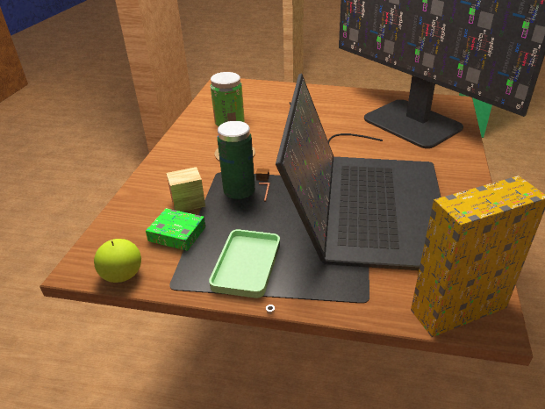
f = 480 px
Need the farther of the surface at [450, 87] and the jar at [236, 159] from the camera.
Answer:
the surface at [450, 87]
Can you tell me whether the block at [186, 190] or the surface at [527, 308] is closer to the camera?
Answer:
the block at [186, 190]
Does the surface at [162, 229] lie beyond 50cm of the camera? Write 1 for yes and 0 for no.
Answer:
1
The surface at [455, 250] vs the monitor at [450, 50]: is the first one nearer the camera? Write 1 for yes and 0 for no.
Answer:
1
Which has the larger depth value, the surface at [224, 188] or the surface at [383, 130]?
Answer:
the surface at [383, 130]
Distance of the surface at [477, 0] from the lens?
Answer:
around 96.9cm
